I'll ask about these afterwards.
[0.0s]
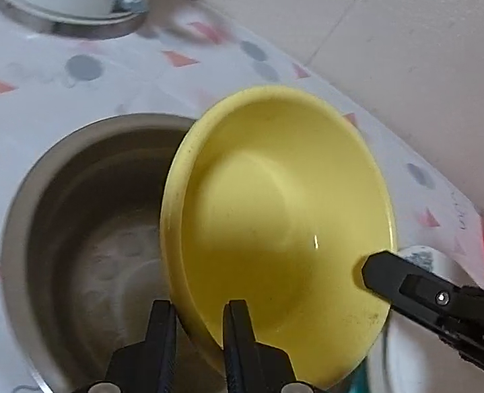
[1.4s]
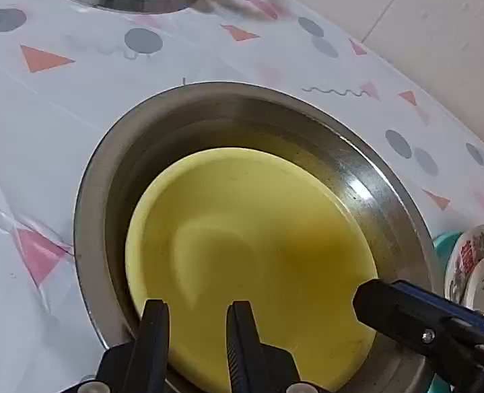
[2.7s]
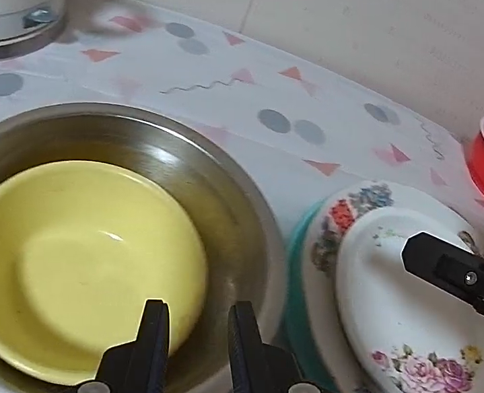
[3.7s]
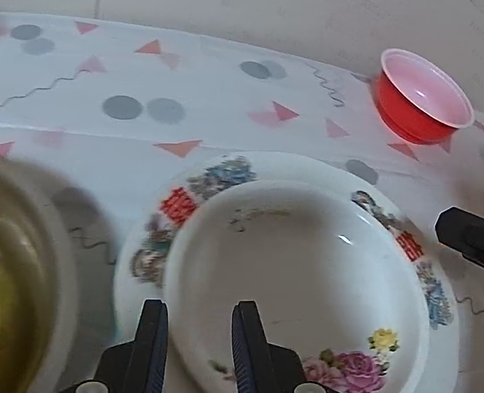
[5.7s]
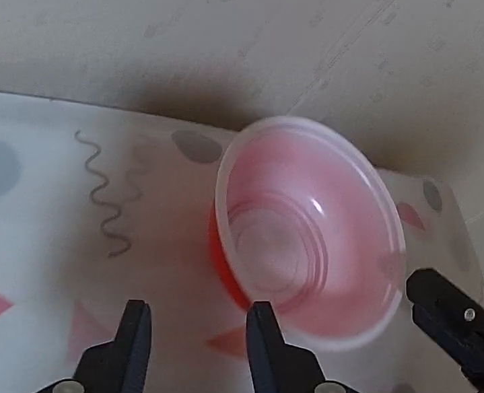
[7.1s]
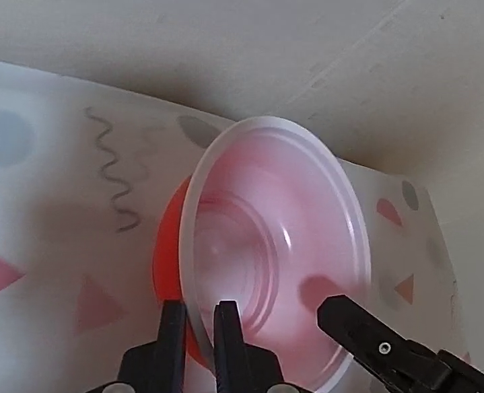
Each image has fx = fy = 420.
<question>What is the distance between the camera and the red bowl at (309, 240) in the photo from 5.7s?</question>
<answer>0.251 m</answer>
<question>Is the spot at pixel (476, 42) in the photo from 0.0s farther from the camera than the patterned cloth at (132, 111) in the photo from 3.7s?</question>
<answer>Yes</answer>
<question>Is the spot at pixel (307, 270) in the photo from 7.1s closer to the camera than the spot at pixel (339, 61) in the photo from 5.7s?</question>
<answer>Yes</answer>
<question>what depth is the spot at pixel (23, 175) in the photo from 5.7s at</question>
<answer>0.180 m</answer>
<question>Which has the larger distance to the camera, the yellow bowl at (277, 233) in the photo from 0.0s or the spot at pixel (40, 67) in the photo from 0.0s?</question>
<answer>The spot at pixel (40, 67) in the photo from 0.0s</answer>
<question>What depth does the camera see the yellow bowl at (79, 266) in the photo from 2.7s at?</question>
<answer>0.211 m</answer>
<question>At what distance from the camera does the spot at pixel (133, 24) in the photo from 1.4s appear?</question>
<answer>0.280 m</answer>
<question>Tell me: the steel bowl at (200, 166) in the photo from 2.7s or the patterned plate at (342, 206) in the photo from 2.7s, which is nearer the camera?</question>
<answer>The steel bowl</answer>
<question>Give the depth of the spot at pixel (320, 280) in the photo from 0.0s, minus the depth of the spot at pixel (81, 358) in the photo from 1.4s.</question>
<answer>0.038 m</answer>
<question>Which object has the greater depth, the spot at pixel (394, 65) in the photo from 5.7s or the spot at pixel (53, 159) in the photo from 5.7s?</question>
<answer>The spot at pixel (394, 65) in the photo from 5.7s</answer>
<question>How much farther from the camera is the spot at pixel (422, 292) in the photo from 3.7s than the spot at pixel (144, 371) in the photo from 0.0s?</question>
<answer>0.147 m</answer>
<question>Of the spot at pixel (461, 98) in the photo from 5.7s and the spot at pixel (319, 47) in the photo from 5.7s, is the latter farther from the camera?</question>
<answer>No</answer>
